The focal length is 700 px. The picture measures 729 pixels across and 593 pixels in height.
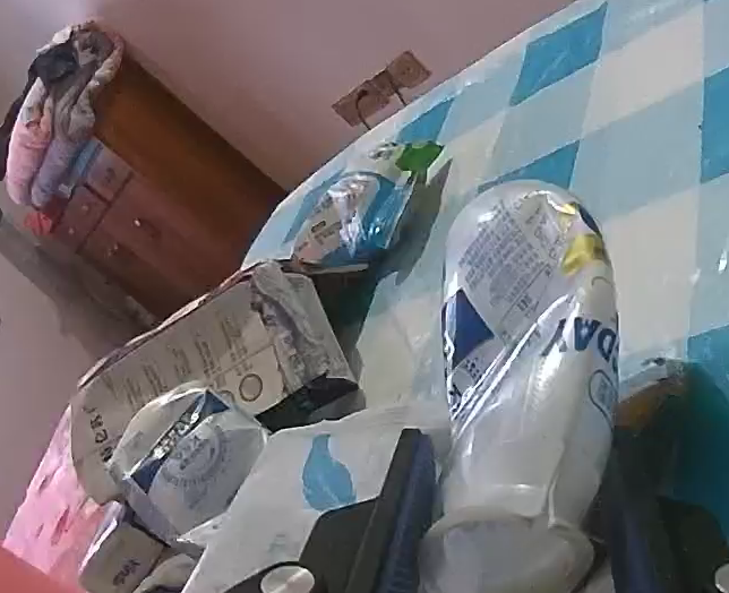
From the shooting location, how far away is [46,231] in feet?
8.52

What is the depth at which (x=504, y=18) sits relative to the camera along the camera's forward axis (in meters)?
1.47

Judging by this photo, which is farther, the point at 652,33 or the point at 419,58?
the point at 419,58

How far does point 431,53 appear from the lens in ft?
5.40

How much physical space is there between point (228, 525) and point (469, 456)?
0.399 feet

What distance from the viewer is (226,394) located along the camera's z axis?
28.2cm

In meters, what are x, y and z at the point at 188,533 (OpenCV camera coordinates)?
(-0.068, 0.086, 0.244)

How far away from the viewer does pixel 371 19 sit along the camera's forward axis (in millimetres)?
1632

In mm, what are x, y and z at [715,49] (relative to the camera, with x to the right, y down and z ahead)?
(126, -92, 221)

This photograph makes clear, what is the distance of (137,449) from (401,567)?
0.20m

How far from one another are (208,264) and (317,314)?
212.6 centimetres

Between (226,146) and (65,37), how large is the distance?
66.4 cm

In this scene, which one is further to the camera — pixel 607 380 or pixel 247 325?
pixel 247 325

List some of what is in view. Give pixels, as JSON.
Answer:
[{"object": "crushed clear plastic bottle", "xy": [522, 363]}]

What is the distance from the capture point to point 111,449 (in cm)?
29.7

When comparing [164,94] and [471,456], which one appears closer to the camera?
[471,456]

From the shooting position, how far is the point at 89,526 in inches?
36.78

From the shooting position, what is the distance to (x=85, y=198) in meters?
2.34
